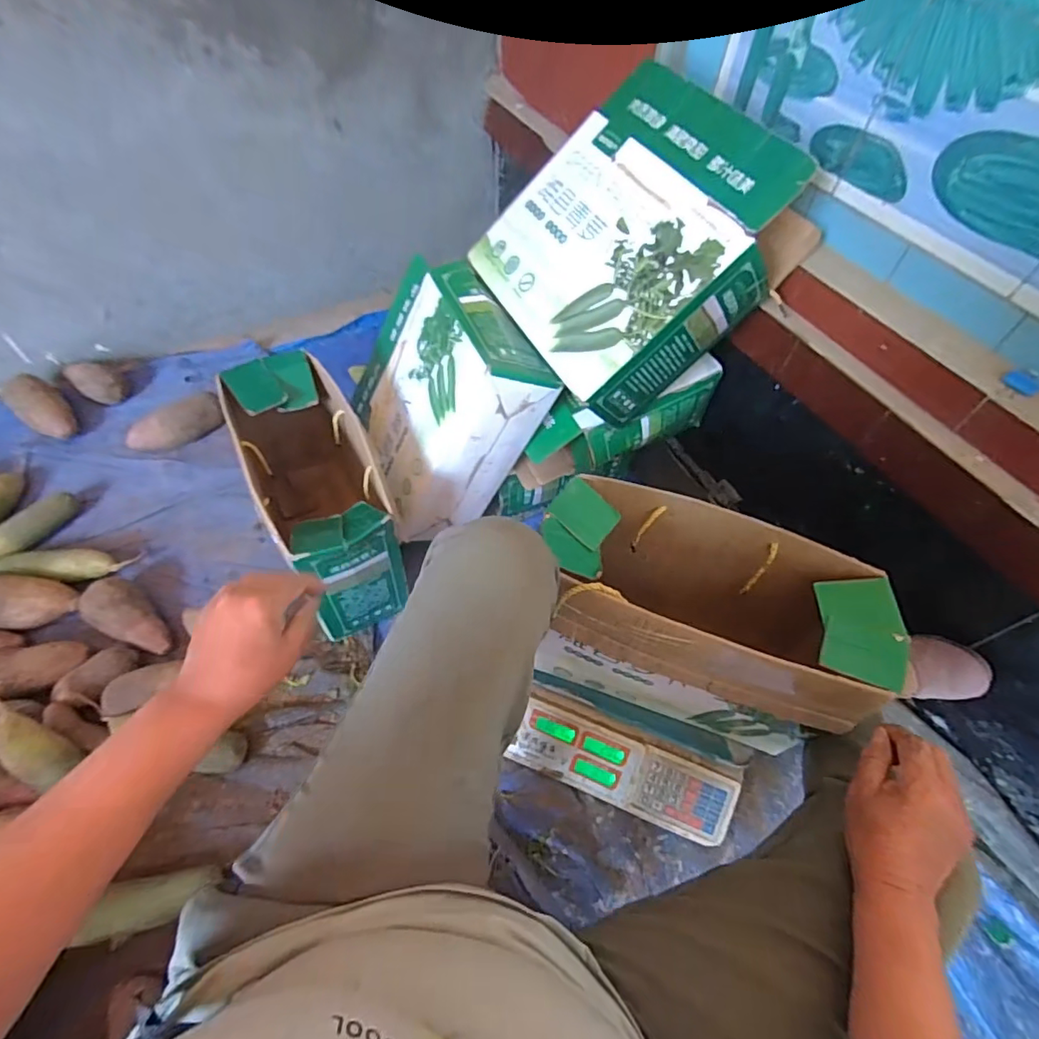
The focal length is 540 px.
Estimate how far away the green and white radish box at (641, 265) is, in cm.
75.8
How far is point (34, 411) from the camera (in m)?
0.99
